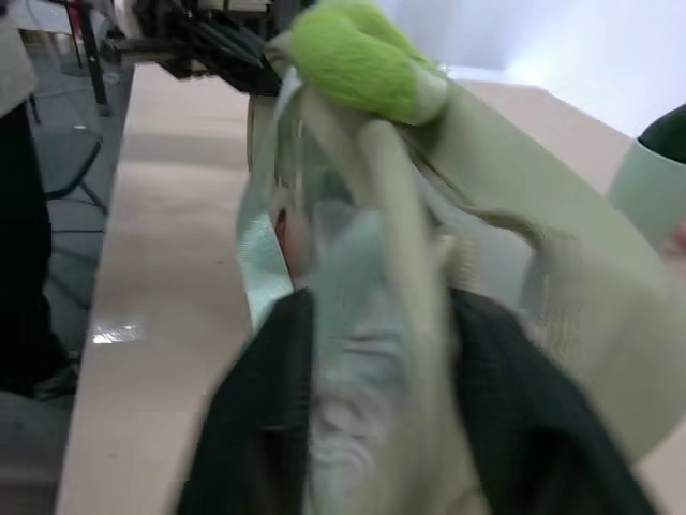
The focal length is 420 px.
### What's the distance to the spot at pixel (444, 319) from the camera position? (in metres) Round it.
approx. 0.08 m

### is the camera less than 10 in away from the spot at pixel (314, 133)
yep

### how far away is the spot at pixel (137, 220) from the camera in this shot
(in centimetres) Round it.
approx. 33 cm

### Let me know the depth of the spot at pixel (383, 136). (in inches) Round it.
approx. 5 in

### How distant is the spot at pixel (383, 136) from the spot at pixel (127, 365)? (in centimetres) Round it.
approx. 19 cm

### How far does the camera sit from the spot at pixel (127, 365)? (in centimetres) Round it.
approx. 23 cm

